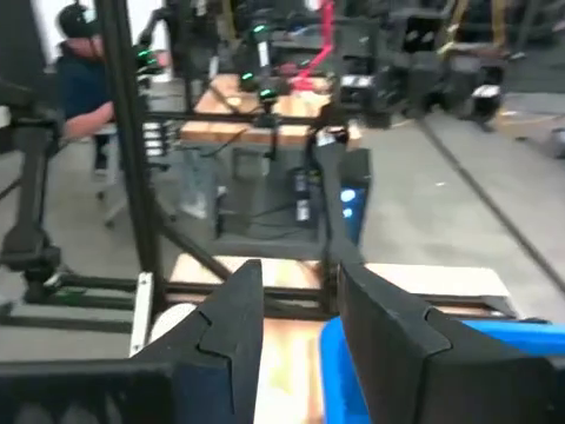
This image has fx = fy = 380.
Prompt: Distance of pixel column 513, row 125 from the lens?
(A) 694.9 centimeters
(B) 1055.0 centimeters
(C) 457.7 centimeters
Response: C

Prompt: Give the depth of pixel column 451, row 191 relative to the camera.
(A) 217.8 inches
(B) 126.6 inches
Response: B

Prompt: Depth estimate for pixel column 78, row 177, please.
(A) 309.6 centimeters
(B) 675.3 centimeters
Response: A

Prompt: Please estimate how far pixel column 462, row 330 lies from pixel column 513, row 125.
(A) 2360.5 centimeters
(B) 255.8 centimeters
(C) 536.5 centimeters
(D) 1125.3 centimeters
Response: C

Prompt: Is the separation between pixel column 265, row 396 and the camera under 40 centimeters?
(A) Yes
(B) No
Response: B

